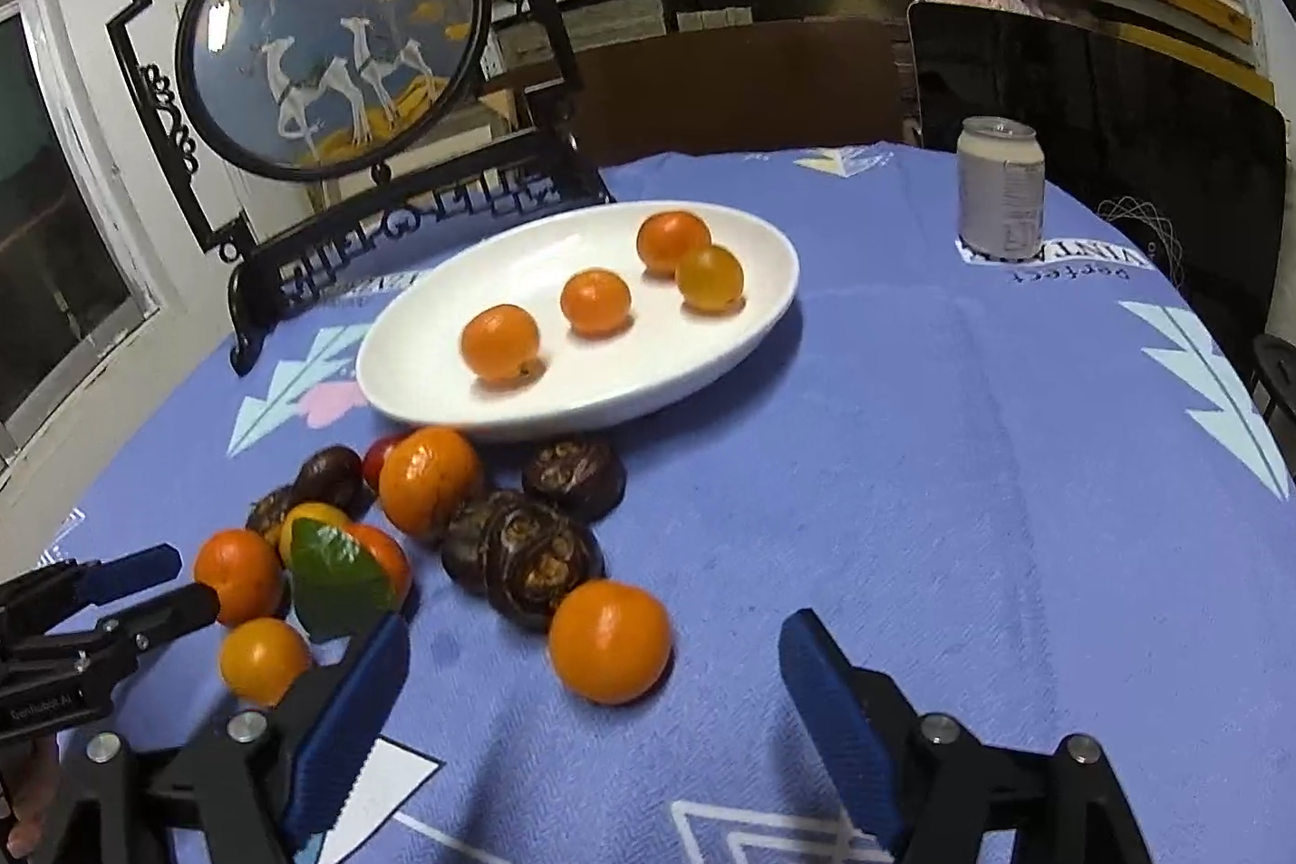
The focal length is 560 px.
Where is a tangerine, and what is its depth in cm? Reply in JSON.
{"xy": [609, 644], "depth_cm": 14.7}
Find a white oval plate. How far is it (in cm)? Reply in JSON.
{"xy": [412, 373], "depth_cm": 31.3}
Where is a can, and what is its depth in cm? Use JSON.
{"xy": [1001, 157], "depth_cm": 23.3}
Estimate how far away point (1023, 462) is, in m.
0.173
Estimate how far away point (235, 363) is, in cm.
44.8
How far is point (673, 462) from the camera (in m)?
0.228
